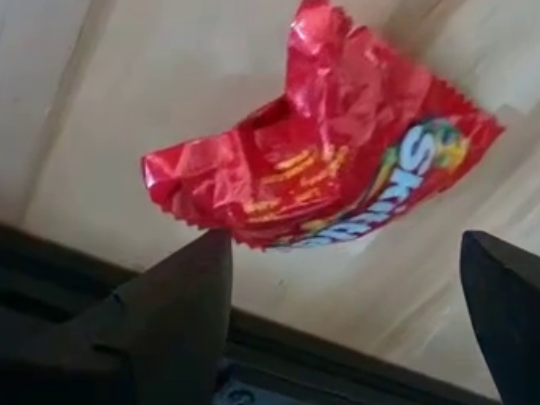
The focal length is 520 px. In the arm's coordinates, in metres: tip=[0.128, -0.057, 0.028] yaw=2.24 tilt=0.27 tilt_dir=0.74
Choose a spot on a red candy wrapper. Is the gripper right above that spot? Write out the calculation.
Red candy wrapper: at (369, 136)
Spot straight below the gripper: (343, 205)
Offset right in the image ≈ 0.005 m
Offset up in the image ≈ 0.016 m
Image right, in the arm's axes = (cos(yaw), sin(yaw)) = (cos(2.24), sin(2.24)) = (-0.620, 0.784)
Image up, in the arm's axes = (-sin(yaw), cos(yaw)) = (-0.784, -0.620)
Move = offset right × image right + offset up × image up = 0.005 × (-0.620, 0.784) + 0.016 × (-0.784, -0.620) = (-0.016, -0.006) m
Goal = tip + move = (0.128, -0.057) + (-0.016, -0.006) = (0.112, -0.063) m
Length of the move = √((-0.016)² + (-0.006)²) = 0.017 m
Lined up (within 0.02 m)? 0.017 < 0.02, so yes
